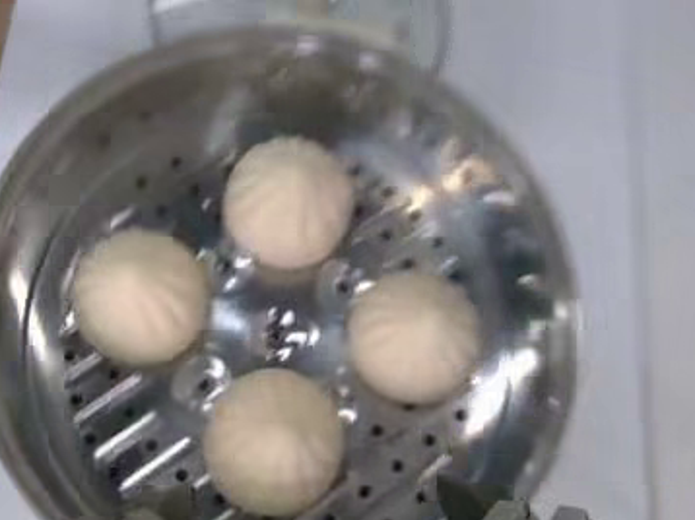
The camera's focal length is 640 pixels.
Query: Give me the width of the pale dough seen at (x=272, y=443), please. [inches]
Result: 2.8 inches or so.
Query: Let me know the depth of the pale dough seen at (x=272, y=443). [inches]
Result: The depth is 12.1 inches.
